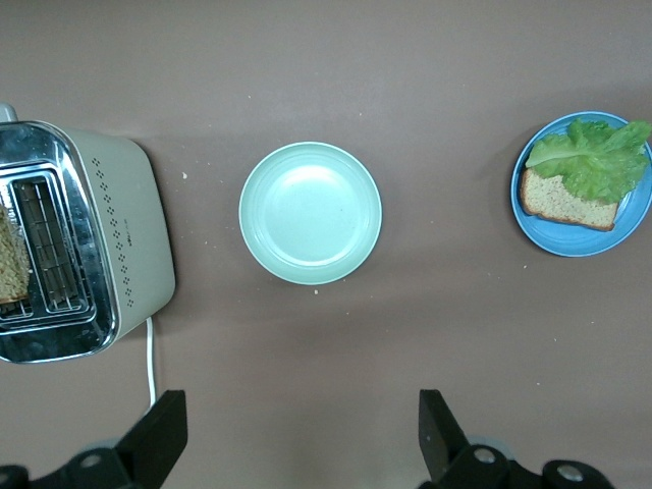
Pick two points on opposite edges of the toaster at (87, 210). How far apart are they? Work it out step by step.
Physical size ≈ 24.2 cm
Edges: (87, 131), (87, 355)
Size in the image = 355 − 131 = 224 px
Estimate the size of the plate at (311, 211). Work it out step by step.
Physical size ≈ 19.9 cm
Edges: (310, 142), (310, 284)
Size in the image = 284 − 142 = 142 px
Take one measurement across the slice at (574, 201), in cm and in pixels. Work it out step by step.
Physical size ≈ 13.9 cm
Edges: (520, 190), (616, 211)
Size in the image = √((616 − 520)² + (211 − 190)²) = 98 px
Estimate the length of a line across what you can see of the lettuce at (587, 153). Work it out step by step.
Physical size ≈ 10.4 cm
Edges: (586, 199), (589, 122)
Size in the image = √((589 − 586)² + (199 − 122)²) = 77 px
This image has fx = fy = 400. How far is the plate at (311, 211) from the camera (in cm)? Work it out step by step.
Depth = focal length × physical size ÷ size in the image = 400 × 19.9 ÷ 142 = 56.1 cm
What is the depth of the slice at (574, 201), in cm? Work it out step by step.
Depth = focal length × physical size ÷ size in the image = 400 × 13.9 ÷ 98 = 56.7 cm
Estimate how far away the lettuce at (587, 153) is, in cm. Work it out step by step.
Depth = focal length × physical size ÷ size in the image = 400 × 10.4 ÷ 77 = 54.0 cm
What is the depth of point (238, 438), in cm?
63.4
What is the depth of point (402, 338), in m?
0.602
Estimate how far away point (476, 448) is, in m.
0.108
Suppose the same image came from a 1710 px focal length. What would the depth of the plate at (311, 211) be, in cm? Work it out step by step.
Depth = focal length × physical size ÷ size in the image = 1710 × 19.9 ÷ 142 = 239.6 cm
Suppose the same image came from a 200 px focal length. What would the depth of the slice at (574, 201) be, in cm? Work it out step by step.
Depth = focal length × physical size ÷ size in the image = 200 × 13.9 ÷ 98 = 28.4 cm
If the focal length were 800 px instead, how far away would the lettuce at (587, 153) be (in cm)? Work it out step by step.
Depth = focal length × physical size ÷ size in the image = 800 × 10.4 ÷ 77 = 108.1 cm
